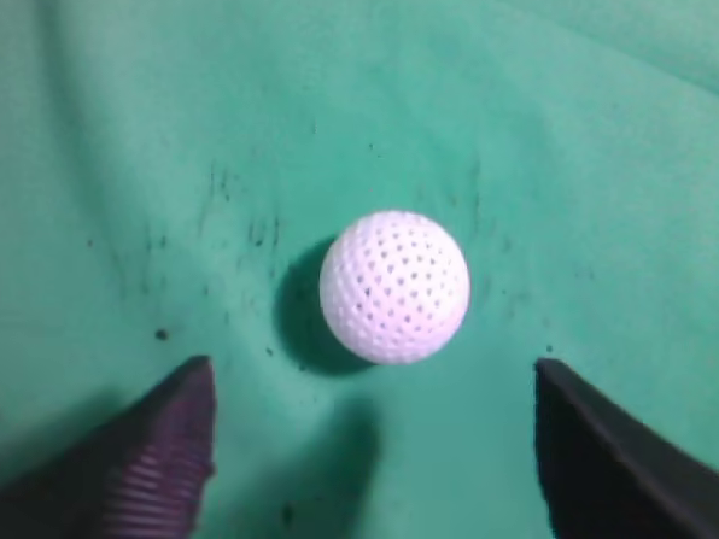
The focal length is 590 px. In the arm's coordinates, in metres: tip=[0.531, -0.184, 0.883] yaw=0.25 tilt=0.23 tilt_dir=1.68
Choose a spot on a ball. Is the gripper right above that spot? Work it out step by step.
Ball: at (395, 273)
Where the gripper would land: (364, 305)
Error right in the image ~ 0.008 m
Error up in the image ~ 0.008 m
Image right, in the arm's axes = (cos(yaw), sin(yaw)) = (cos(0.25), sin(0.25)) = (0.969, 0.247)
Image up, in the arm's axes = (-sin(yaw), cos(yaw)) = (-0.247, 0.969)
Move = error right * image right + error up * image up = 0.008 * (0.969, 0.247) + 0.008 * (-0.247, 0.969) = (0.006, 0.010) m
Goal = tip + move = (0.531, -0.184) + (0.006, 0.010) = (0.537, -0.174) m
Length of the move = sqrt(0.006**2 + 0.010**2) = 0.012 m
Lined up (within 0.02 m)? 0.012 < 0.02, so yes
